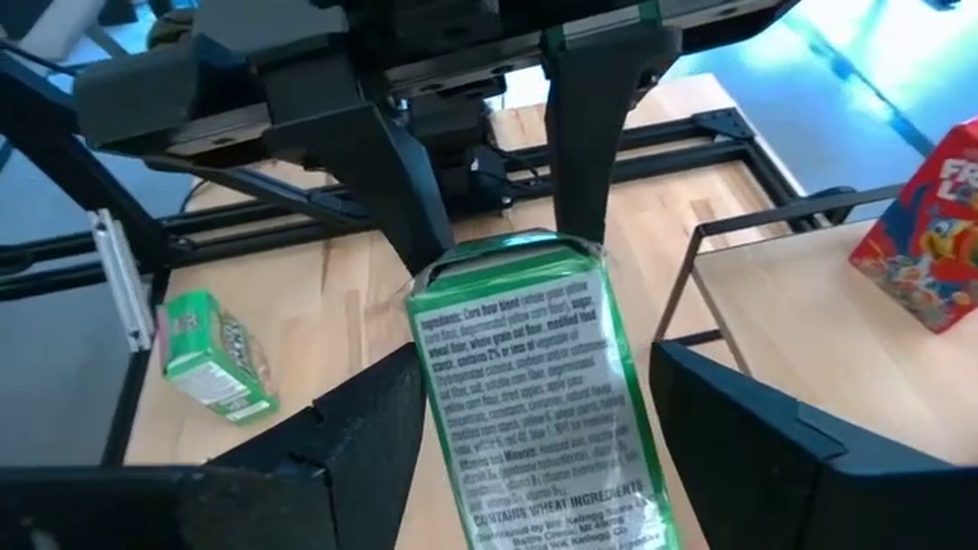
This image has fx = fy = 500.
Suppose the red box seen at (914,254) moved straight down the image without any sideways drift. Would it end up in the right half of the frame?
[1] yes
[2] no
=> 1
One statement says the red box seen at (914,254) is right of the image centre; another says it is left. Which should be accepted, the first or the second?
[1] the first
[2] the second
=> 1
